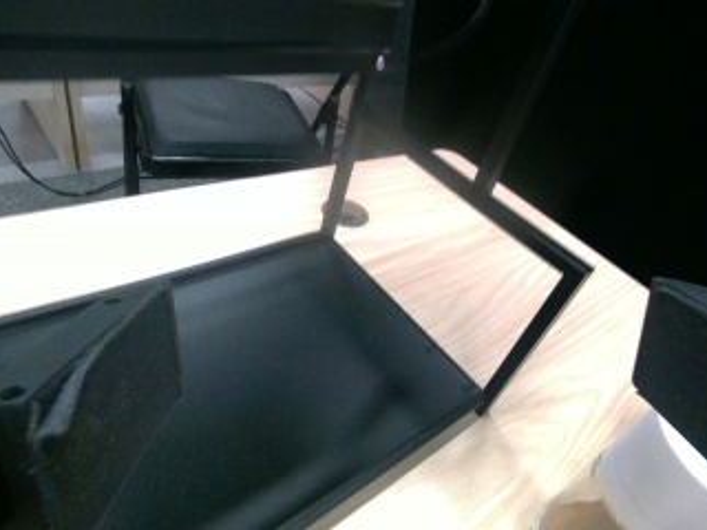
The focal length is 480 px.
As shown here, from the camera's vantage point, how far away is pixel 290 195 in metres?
0.476

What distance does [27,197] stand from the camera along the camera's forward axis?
4.455 feet

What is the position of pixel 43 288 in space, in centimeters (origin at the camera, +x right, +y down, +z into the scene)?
(-20.7, 1.6, 32.1)

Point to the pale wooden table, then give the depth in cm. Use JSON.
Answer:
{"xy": [115, 248], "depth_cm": 36.5}

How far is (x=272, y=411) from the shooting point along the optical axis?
0.908 ft

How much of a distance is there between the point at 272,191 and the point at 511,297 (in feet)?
0.811

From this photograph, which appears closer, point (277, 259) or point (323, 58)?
point (323, 58)

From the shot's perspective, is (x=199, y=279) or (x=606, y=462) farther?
(x=199, y=279)

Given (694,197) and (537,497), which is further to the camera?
(694,197)

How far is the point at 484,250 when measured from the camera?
0.468 m

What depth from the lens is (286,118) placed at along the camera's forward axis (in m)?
1.029

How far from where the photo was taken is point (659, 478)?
175 millimetres

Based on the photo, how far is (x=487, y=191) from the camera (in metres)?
0.262

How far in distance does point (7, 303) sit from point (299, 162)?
688 mm

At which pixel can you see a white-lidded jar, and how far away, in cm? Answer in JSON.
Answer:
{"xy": [668, 489], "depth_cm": 17.3}

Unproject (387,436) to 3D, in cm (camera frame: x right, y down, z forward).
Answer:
(2.0, 10.0, 28.0)

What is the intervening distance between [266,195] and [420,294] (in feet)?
0.600

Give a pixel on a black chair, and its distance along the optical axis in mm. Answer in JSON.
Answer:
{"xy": [226, 115], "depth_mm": 975}

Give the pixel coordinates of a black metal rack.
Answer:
(537, 299)

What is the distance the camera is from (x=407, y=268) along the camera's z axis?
0.417 meters
